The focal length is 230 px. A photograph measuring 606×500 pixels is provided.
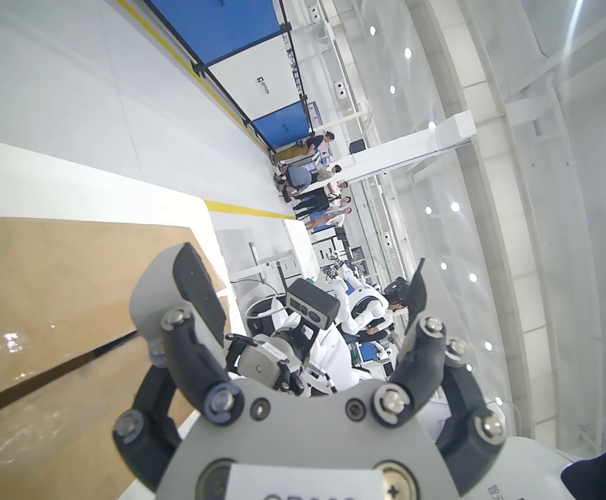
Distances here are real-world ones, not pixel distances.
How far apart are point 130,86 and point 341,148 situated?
199.48 inches

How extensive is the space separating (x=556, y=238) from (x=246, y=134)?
211.14 inches

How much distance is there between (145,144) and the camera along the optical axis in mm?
1413

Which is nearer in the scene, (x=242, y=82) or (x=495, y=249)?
(x=242, y=82)

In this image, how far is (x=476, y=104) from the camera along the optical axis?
374.9cm

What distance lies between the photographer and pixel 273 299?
202.8cm

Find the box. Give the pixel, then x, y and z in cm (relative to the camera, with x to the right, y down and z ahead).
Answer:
(71, 284), at (-19.0, 2.8, 16.9)

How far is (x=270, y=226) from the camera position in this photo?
11.766 feet

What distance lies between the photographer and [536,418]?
3985 mm

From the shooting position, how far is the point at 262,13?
2038mm

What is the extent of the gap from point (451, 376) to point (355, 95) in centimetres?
685.0

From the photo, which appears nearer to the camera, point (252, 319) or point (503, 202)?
point (252, 319)

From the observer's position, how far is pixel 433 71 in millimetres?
4259

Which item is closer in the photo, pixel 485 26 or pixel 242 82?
pixel 242 82

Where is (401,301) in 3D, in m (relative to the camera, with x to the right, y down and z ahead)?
(0.821, 0.463, 2.011)

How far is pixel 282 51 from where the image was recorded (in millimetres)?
2564

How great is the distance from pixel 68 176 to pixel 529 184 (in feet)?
18.012

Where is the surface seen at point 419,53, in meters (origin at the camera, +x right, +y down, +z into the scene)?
(2.216, -3.962, 4.302)
